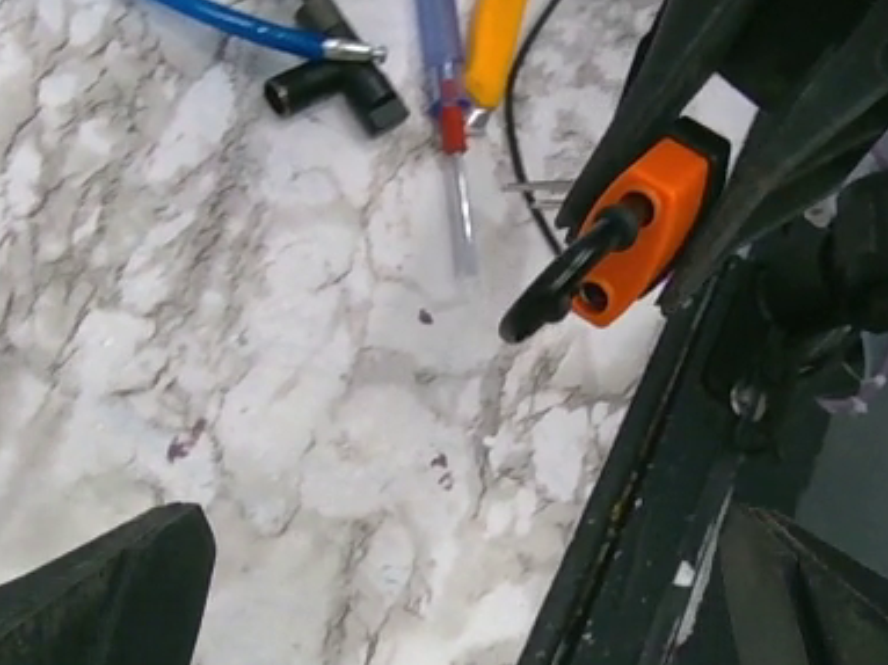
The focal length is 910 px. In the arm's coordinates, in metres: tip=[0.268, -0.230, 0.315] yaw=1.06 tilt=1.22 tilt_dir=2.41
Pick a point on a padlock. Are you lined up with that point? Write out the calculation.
Padlock: at (634, 230)
Going straight down, the gripper lands at: (139, 620)
Gap right in the picture ≈ 0.048 m
Gap up in the picture ≈ 0.073 m
Picture right, in the arm's axes = (cos(yaw), sin(yaw)) = (cos(1.06), sin(1.06)) = (0.489, 0.872)
Picture up, in the arm's axes = (-sin(yaw), cos(yaw)) = (-0.872, 0.489)
Move = gap right * picture right + gap up * picture up = 0.048 * (0.489, 0.872) + 0.073 * (-0.872, 0.489) = (-0.040, 0.078) m
Target = tip + move = (0.268, -0.230) + (-0.040, 0.078) = (0.228, -0.152) m
Length of the move = sqrt((-0.040)^2 + 0.078^2) = 0.088 m
Lined up (within 0.02 m)? 0.088 >= 0.02, so no
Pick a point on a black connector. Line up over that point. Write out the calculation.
Black connector: at (365, 93)
Going straight down, the gripper lands at: (139, 620)
Gap right in the picture ≈ 0.077 m
Gap up in the picture ≈ 0.275 m
Picture right, in the arm's axes = (cos(yaw), sin(yaw)) = (cos(1.06), sin(1.06)) = (0.489, 0.872)
Picture up, in the arm's axes = (-sin(yaw), cos(yaw)) = (-0.872, 0.489)
Move = gap right * picture right + gap up * picture up = 0.077 * (0.489, 0.872) + 0.275 * (-0.872, 0.489) = (-0.202, 0.202) m
Target = tip + move = (0.268, -0.230) + (-0.202, 0.202) = (0.066, -0.028) m
Length of the move = sqrt((-0.202)^2 + 0.202^2) = 0.286 m
Lined up to begin with (within 0.02 m)? 0.286 >= 0.02, so no
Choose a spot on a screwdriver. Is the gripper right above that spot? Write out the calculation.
Screwdriver: at (441, 56)
Going straight down, the gripper lands at: (139, 620)
Gap right in the picture ≈ 0.124 m
Gap up in the picture ≈ 0.318 m
Picture right, in the arm's axes = (cos(yaw), sin(yaw)) = (cos(1.06), sin(1.06)) = (0.489, 0.872)
Picture up, in the arm's axes = (-sin(yaw), cos(yaw)) = (-0.872, 0.489)
Move = gap right * picture right + gap up * picture up = 0.124 * (0.489, 0.872) + 0.318 * (-0.872, 0.489) = (-0.217, 0.264) m
Target = tip + move = (0.268, -0.230) + (-0.217, 0.264) = (0.051, 0.034) m
Length of the move = sqrt((-0.217)^2 + 0.264^2) = 0.342 m
Lined up (within 0.02 m)? 0.342 >= 0.02, so no
